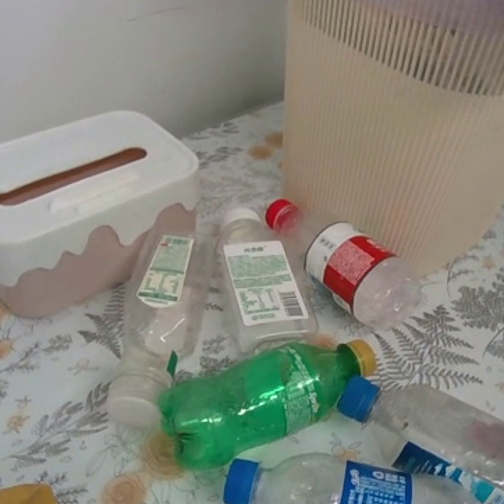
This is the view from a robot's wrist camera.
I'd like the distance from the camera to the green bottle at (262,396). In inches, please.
14.2 in
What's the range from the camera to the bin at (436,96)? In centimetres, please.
39.9 cm
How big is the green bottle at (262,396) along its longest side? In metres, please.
0.161 m
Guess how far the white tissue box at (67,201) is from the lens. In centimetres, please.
42.3 cm
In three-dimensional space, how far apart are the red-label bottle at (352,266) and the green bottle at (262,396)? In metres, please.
0.143 m
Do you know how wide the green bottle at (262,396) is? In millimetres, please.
60 mm
